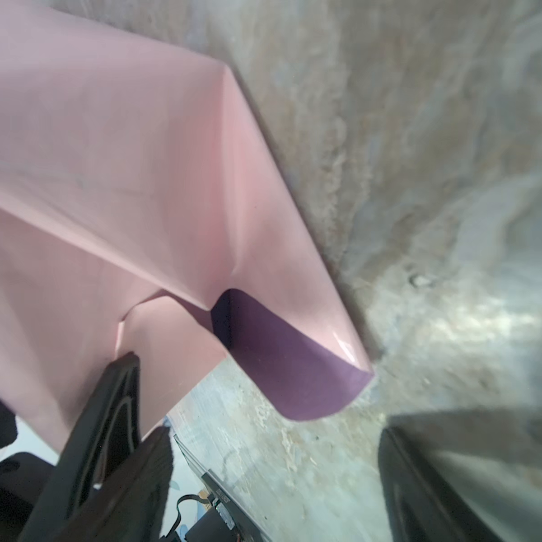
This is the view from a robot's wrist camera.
[INFO] the pink sheet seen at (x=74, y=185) separation from fingertips (meters): 0.089
